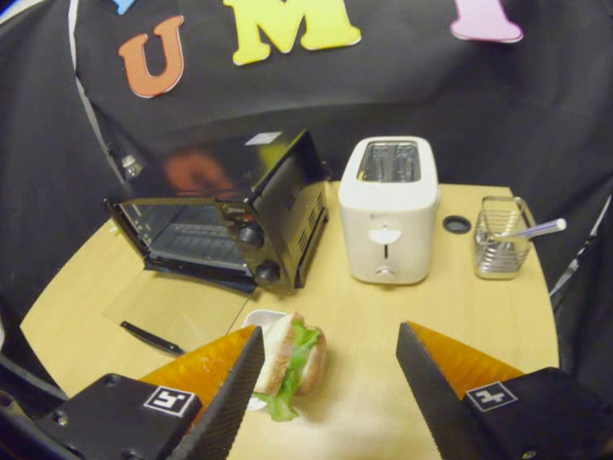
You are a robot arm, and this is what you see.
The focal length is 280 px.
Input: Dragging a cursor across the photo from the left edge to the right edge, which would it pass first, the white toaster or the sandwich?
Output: the sandwich
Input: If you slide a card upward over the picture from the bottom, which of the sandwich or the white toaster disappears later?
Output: the white toaster
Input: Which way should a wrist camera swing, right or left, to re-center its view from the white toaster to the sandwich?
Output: left
